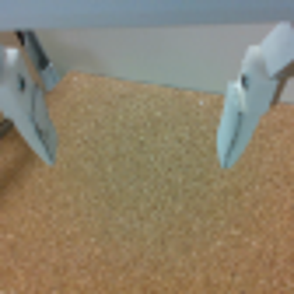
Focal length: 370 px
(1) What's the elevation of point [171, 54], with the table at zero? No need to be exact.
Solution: 50 millimetres
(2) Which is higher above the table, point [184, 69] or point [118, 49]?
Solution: point [118, 49]
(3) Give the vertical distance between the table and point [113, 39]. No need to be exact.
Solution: 65 millimetres
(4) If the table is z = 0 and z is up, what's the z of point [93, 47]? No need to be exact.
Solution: 48 millimetres
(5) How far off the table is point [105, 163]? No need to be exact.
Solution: 0 millimetres
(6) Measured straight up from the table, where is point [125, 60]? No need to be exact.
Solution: 32 millimetres
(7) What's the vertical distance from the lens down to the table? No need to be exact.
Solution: 330 millimetres
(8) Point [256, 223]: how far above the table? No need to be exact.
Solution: 0 millimetres
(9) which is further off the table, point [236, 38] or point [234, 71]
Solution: point [236, 38]
